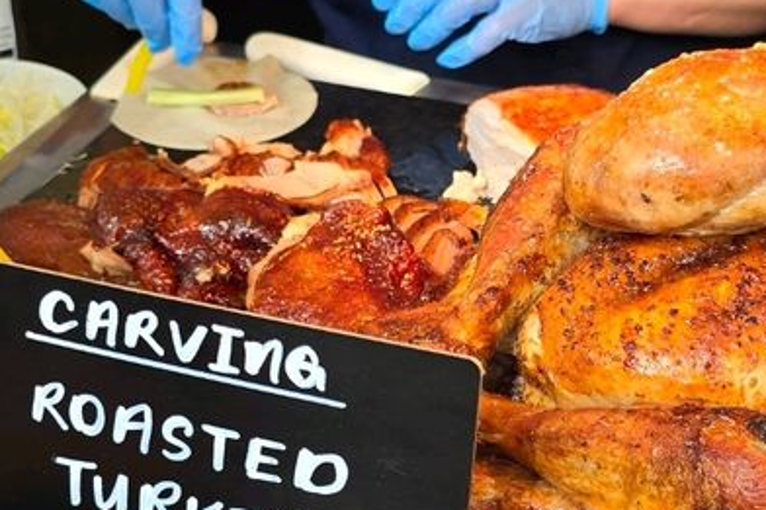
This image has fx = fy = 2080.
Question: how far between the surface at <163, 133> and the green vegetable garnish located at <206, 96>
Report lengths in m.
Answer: The green vegetable garnish located at <206, 96> lies at a distance from the surface at <163, 133> of about 0.046 meters.

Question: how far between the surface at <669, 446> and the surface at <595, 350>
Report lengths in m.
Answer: The surface at <595, 350> lies at a distance from the surface at <669, 446> of about 0.072 meters.

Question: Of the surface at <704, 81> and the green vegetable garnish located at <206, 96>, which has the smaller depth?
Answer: For the surface at <704, 81> versus the green vegetable garnish located at <206, 96>, closer to the camera is the surface at <704, 81>.

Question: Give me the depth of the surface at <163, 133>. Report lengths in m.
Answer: The surface at <163, 133> appears at a camera distance of 1.330 meters.

